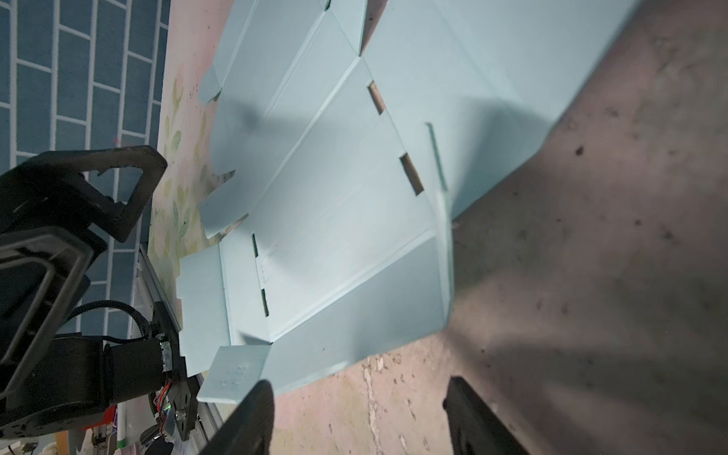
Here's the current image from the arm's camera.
How much more depth does the spot at (427, 348) have than the spot at (528, 393)? Answer: The spot at (427, 348) is more remote from the camera than the spot at (528, 393) by 0.025 metres.
Estimate the real-world distance between the spot at (427, 348) and the spot at (548, 160). Answer: The distance of the spot at (427, 348) from the spot at (548, 160) is about 0.081 metres.
What is the Euclidean distance between the spot at (528, 393) and the spot at (389, 239)? Answer: The distance of the spot at (528, 393) from the spot at (389, 239) is about 0.073 metres.
Work out whether the spot at (27, 112) or the spot at (578, 35) is the more distant one. Answer: Seen from the camera, of the spot at (27, 112) and the spot at (578, 35) the further one is the spot at (27, 112).
What's the distance to the spot at (389, 239) from the camera position? Answer: Relative to the camera, the spot at (389, 239) sits at a depth of 0.131 metres.
What's the depth to the spot at (548, 160)? Answer: The spot at (548, 160) appears at a camera distance of 0.094 metres.
The spot at (132, 41) — depth? Answer: The camera is separated from the spot at (132, 41) by 0.490 metres.
From the spot at (578, 35), how far is the spot at (27, 112)? Answer: Measured in 3D, the distance from the spot at (578, 35) to the spot at (27, 112) is 0.687 metres.
